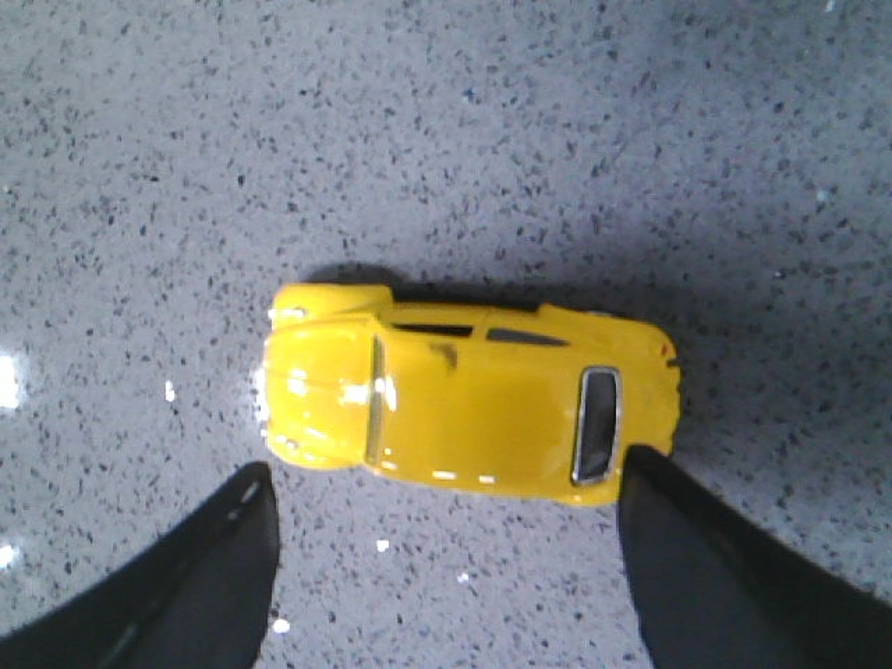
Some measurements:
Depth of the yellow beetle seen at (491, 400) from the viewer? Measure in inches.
It's 6.0 in away.
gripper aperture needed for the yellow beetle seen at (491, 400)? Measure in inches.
Approximately 1.7 in.
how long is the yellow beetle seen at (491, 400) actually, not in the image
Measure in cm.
It measures roughly 10.2 cm.
